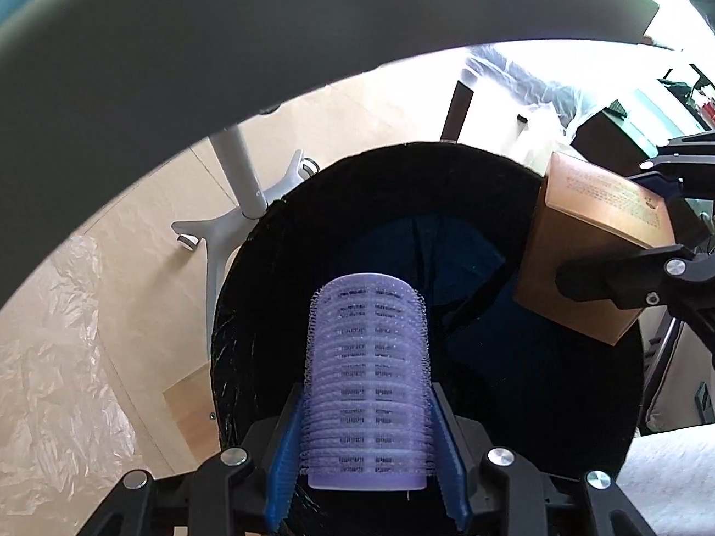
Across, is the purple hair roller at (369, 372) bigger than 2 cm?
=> Yes.
